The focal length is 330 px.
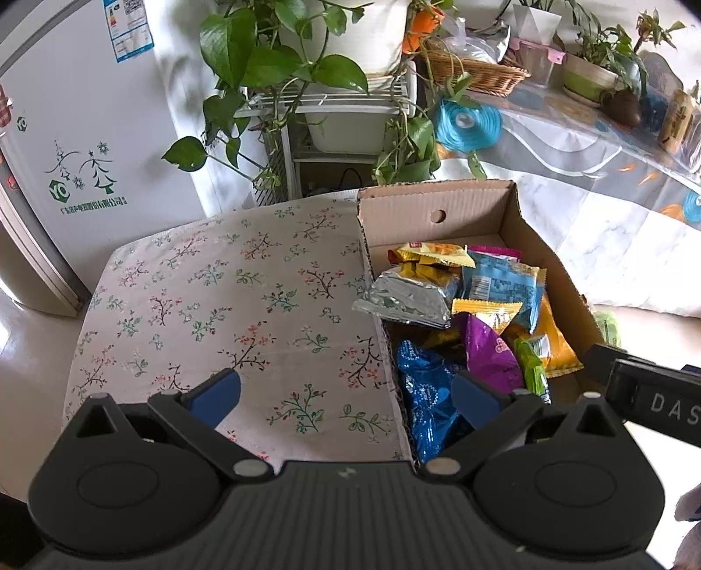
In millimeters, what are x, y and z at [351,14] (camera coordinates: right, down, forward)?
(5, -294, 249)

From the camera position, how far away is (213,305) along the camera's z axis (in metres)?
0.34

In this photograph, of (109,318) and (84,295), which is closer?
(109,318)

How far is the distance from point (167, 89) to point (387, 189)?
0.29m

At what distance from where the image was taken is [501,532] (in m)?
0.04

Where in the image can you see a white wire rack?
(333,101)

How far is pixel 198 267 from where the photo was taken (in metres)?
0.39

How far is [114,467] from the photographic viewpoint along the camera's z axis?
49 mm

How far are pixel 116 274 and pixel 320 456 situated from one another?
0.39 meters

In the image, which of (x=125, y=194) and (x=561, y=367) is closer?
(x=561, y=367)

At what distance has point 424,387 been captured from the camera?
20.2 cm

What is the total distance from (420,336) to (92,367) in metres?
0.36

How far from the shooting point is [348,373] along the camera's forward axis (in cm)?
28.8

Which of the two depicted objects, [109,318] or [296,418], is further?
[109,318]

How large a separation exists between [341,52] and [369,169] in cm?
51.6

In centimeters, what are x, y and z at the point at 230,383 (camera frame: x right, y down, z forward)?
(-4.7, 3.6, 12.3)

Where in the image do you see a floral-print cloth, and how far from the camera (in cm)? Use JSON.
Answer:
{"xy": [228, 298], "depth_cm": 34.9}

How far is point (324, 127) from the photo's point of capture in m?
0.61

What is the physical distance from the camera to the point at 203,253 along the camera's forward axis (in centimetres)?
40.6
